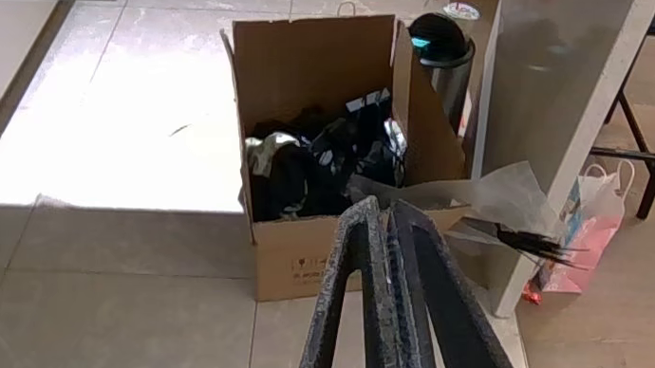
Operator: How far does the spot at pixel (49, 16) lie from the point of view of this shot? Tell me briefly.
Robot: Roughly 2.03 meters.
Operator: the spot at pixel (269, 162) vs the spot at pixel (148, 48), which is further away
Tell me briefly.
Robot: the spot at pixel (148, 48)
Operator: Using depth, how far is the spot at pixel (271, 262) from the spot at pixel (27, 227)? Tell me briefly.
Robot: They're about 0.66 meters apart.
